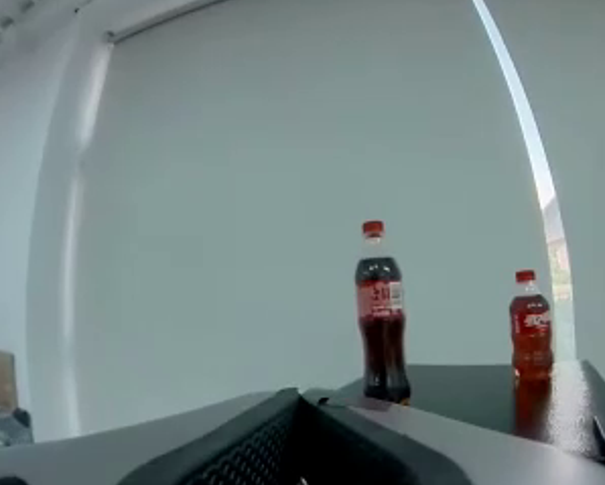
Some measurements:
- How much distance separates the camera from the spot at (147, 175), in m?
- 1.052 metres
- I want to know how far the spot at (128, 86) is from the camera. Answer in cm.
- 115.9 centimetres
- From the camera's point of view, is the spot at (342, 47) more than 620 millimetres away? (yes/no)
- Yes
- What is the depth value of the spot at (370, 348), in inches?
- 14.2 inches
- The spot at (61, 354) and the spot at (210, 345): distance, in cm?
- 66.1 centimetres
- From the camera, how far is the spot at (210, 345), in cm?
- 90.4 centimetres
